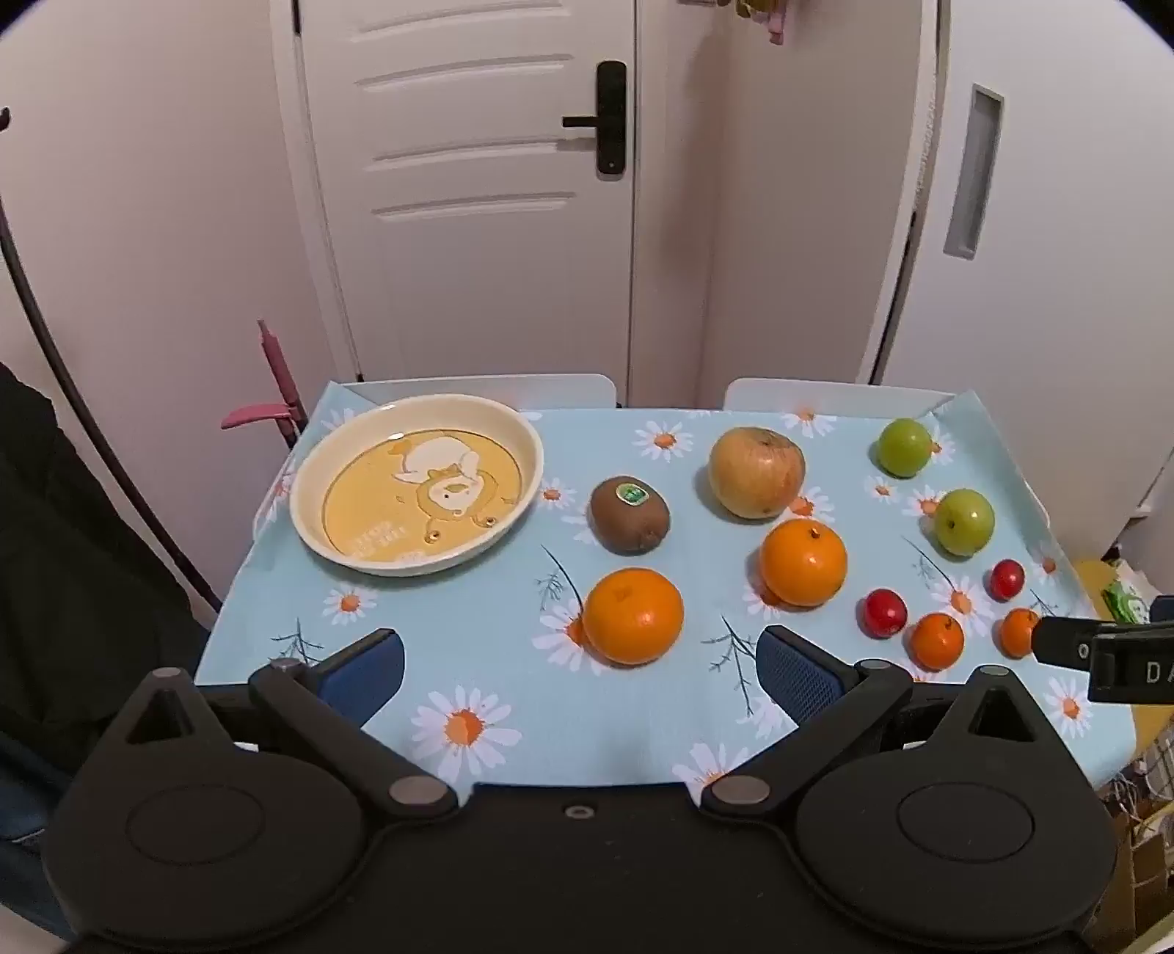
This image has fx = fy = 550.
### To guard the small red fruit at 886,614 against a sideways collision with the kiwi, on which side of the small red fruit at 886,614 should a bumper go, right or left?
left

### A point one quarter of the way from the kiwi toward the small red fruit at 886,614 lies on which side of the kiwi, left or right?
right

